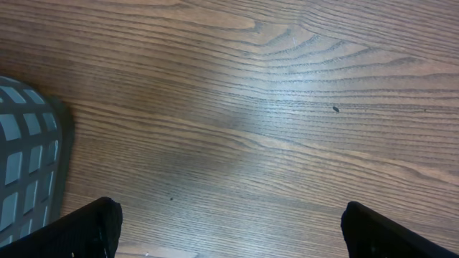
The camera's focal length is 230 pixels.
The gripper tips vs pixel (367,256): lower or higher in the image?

higher

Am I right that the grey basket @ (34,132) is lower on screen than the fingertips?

no

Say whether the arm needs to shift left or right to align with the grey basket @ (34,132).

left

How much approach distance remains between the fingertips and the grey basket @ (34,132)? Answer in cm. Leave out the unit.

9.2

